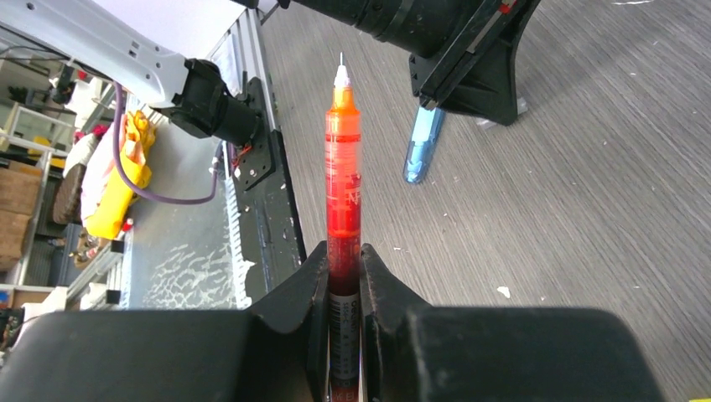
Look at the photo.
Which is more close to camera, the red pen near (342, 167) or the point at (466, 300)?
the red pen near (342, 167)
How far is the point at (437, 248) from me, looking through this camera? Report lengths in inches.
12.7 in
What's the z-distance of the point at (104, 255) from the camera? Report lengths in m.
0.794 m
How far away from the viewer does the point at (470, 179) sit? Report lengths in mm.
319 mm
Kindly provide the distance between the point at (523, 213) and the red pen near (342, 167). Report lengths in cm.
23.4 cm
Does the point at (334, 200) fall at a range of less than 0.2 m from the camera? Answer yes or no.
yes
